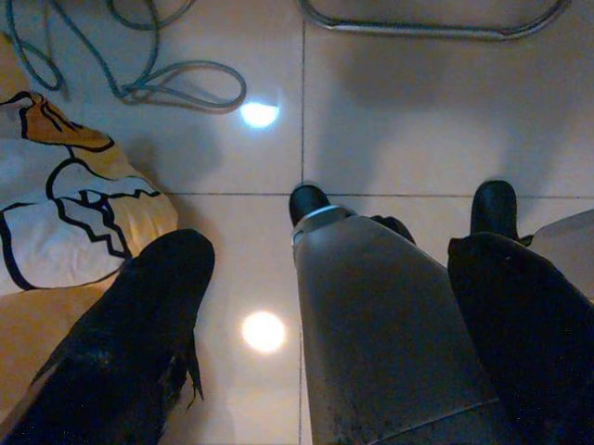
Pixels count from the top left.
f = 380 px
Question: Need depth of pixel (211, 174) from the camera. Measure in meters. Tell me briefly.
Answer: In this image, the depth of pixel (211, 174) is roughly 0.594 meters.

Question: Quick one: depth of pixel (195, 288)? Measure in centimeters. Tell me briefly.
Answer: Pixel (195, 288) has a depth from the camera of 8.7 centimeters.

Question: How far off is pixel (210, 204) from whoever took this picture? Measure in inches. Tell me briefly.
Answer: Pixel (210, 204) sits 23.7 inches from the camera.

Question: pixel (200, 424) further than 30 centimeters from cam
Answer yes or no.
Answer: Yes

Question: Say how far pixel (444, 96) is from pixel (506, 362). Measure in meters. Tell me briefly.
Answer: distance from pixel (444, 96) to pixel (506, 362) is roughly 0.580 meters

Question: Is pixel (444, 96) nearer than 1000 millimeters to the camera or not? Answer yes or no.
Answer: Yes

